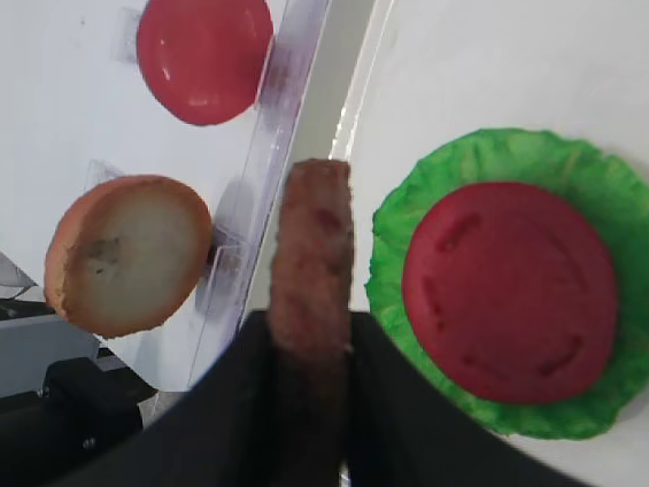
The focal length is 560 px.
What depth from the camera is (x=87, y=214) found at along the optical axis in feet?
0.913

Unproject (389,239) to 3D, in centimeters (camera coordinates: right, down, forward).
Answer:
(2.9, -0.2, 24.7)

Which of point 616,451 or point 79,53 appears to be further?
point 79,53

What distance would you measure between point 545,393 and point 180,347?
26.0cm

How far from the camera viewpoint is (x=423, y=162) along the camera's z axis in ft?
0.785

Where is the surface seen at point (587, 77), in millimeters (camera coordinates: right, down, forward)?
(102, -65, 221)

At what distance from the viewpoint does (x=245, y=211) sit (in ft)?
1.117

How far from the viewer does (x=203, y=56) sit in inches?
10.93

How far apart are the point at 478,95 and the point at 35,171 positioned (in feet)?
1.360

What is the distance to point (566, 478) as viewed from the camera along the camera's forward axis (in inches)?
2.46

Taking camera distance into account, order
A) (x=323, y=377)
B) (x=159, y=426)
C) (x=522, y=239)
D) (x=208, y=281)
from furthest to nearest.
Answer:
1. (x=208, y=281)
2. (x=522, y=239)
3. (x=323, y=377)
4. (x=159, y=426)

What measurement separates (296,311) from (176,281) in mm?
256

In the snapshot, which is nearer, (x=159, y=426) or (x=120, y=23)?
(x=159, y=426)

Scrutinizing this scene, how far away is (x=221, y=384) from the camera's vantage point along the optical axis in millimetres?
86

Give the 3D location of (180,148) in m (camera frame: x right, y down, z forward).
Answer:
(-0.098, -0.065, 0.380)

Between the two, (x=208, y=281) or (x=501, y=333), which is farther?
(x=208, y=281)

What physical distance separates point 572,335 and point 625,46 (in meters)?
0.110

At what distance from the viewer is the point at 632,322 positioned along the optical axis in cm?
19.3

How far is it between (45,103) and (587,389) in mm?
475

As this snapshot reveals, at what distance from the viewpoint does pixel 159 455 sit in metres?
0.067

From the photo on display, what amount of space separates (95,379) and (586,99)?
0.414 meters

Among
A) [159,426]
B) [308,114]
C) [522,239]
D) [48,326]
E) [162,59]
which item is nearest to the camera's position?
[159,426]

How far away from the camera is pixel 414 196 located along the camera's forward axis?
9.51 inches
